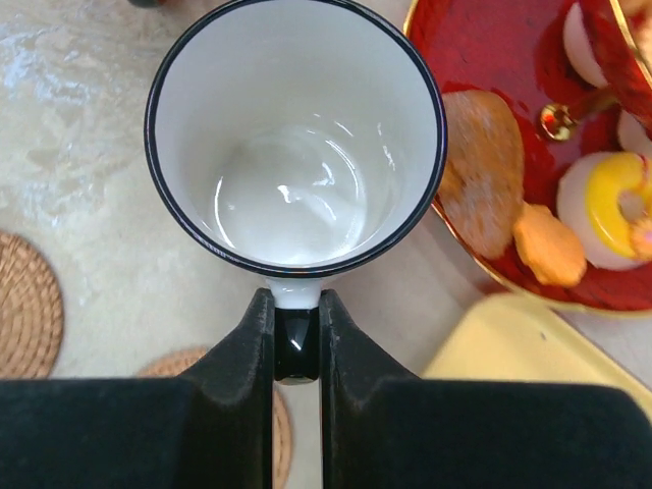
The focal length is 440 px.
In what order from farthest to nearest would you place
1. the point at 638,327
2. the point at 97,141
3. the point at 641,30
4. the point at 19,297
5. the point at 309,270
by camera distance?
the point at 638,327
the point at 97,141
the point at 19,297
the point at 641,30
the point at 309,270

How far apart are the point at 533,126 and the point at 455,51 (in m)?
0.068

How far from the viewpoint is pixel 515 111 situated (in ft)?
0.931

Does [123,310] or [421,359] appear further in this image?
[421,359]

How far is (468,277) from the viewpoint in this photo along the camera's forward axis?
268mm

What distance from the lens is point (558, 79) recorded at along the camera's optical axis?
0.292 m

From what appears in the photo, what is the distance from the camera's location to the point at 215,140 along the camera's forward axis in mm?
152

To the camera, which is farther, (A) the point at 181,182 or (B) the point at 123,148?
(B) the point at 123,148

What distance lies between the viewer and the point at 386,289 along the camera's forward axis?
25.8cm

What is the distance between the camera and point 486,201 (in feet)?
0.781

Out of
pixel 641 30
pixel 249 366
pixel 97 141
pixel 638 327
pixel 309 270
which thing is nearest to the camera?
pixel 249 366

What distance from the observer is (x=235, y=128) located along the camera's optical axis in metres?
0.157

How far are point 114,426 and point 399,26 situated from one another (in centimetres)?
29.5

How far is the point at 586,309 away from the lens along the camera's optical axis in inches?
9.42

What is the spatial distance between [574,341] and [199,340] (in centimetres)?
21.9

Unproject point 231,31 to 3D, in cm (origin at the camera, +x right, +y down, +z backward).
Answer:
(-2.9, -6.5, -13.4)

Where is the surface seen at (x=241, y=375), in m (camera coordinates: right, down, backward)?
(-0.015, 0.023, -0.078)

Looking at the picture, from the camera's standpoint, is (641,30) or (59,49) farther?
(59,49)

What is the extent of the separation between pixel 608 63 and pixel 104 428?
6.88 inches

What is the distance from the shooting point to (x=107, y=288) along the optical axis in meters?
0.232

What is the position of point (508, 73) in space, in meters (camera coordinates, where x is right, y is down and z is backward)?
(0.115, -0.108, -0.286)

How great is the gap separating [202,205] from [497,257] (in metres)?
0.167
